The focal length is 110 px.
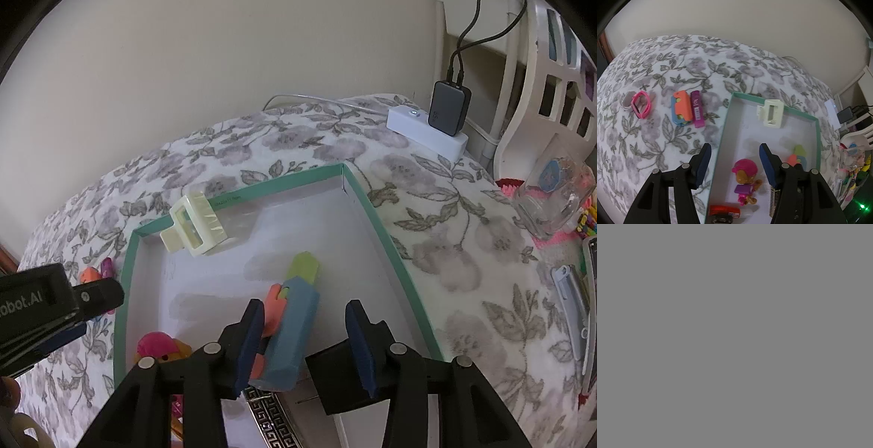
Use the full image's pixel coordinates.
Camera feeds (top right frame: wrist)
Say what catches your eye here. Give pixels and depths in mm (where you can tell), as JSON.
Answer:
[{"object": "orange-and-blue toy", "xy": [682, 108], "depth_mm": 179}, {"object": "purple lighter", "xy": [697, 109], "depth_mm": 194}, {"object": "teal-rimmed box", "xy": [725, 121], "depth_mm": 183}, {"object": "floral bedspread", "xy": [649, 148], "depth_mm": 156}, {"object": "pink bracelet", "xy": [642, 107]}]

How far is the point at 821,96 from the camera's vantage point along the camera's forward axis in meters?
0.302

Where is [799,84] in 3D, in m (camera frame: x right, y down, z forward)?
(0.218, -0.115, 0.293)

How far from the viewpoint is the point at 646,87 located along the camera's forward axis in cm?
20.3

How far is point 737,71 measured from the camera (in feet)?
0.844

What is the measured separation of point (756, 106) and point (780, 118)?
60mm

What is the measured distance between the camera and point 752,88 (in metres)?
0.245

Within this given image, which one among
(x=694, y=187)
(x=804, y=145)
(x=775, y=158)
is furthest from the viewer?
(x=804, y=145)

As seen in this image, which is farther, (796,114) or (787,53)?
(787,53)

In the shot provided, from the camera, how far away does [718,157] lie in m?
0.175

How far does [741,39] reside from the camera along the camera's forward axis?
0.336 metres

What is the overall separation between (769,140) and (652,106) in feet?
0.884

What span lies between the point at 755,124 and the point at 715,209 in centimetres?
17.5

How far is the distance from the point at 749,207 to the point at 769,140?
142 millimetres

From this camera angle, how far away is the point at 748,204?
147 mm

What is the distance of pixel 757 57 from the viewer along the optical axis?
30.2 cm

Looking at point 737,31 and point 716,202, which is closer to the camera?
point 716,202

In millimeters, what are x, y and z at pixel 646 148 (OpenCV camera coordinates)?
(-178, 62, 154)
